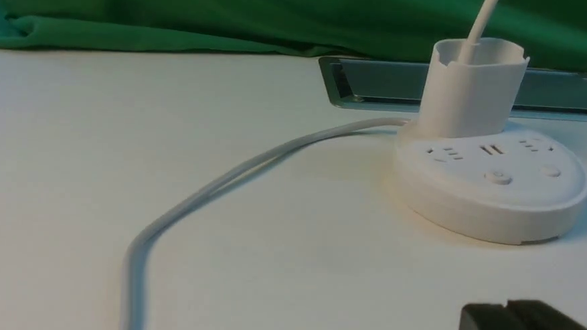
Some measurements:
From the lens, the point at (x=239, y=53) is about 63 centimeters away.
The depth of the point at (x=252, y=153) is 46 centimeters.
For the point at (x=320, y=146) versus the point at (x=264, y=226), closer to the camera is the point at (x=264, y=226).
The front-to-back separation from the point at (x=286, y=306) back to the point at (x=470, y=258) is 5 centimeters.
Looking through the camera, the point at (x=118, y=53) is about 60 centimeters away.
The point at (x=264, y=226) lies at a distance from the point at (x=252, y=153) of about 9 centimeters.
